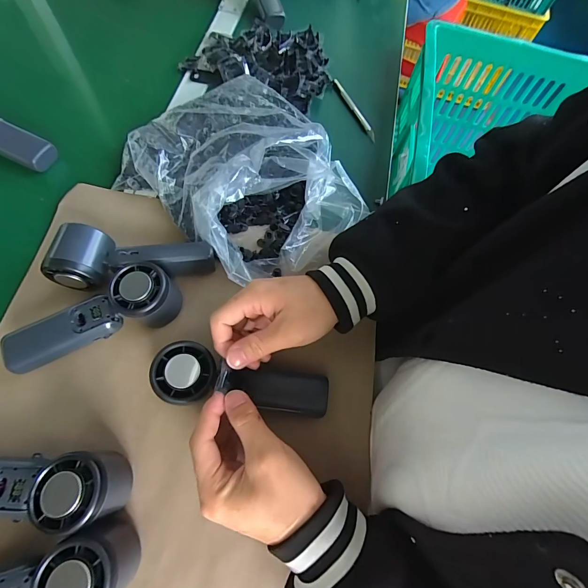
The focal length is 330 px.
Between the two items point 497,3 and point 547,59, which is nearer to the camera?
point 547,59

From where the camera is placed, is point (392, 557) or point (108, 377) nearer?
point (392, 557)

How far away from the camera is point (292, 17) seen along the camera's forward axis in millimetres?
615

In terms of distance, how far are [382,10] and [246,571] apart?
937 millimetres

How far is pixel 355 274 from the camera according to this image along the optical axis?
0.29 metres

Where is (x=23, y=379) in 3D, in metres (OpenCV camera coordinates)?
(-0.268, 0.085, 0.328)

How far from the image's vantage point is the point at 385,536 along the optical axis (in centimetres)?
24.4

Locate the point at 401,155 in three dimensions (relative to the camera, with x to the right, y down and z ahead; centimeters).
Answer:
(18.7, -24.1, 57.6)

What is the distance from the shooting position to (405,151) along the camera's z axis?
56.6cm

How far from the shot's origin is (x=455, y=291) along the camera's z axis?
0.862ft

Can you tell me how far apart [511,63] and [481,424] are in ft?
2.19

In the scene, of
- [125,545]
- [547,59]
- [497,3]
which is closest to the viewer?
[125,545]

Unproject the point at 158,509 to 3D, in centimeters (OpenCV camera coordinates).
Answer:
(-12.1, 19.3, 29.6)

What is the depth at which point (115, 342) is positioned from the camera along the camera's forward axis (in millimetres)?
348

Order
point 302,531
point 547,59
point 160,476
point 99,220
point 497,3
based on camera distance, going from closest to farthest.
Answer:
point 302,531, point 160,476, point 99,220, point 547,59, point 497,3

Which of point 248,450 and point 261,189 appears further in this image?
point 261,189

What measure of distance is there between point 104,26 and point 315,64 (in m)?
0.54

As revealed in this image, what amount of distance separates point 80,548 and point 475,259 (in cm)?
36.0

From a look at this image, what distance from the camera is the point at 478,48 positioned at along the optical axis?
0.56 meters

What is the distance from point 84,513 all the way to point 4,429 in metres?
0.14

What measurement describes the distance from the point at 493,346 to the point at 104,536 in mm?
306

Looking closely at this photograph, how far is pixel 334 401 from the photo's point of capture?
1.145 ft

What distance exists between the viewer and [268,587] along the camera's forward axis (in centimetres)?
28.2
